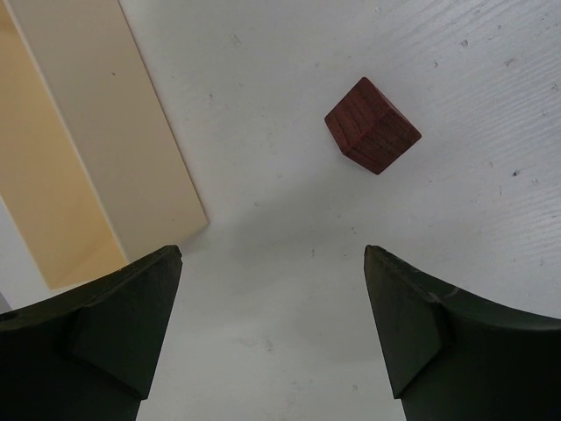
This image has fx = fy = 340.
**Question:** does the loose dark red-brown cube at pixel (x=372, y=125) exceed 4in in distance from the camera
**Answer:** Yes.

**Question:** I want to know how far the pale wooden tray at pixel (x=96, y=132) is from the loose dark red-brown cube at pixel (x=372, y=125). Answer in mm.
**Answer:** Roughly 131mm in a straight line.

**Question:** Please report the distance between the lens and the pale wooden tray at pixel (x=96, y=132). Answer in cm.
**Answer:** 16.5cm or so.

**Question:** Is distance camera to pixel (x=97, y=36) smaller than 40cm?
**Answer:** Yes.

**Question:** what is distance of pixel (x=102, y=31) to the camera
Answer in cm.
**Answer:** About 18.2cm.

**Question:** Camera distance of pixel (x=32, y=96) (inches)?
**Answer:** I'd say 8.3in.

